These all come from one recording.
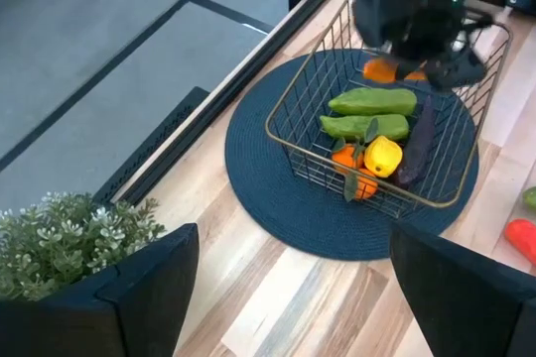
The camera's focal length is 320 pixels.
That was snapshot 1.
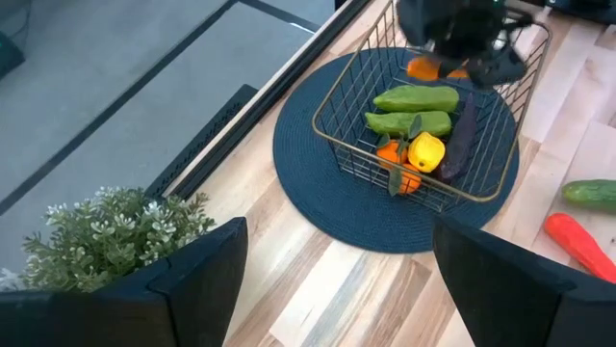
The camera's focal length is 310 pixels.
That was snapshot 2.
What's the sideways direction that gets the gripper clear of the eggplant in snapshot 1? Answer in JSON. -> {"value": "left"}
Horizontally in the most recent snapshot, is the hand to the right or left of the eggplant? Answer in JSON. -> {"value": "left"}
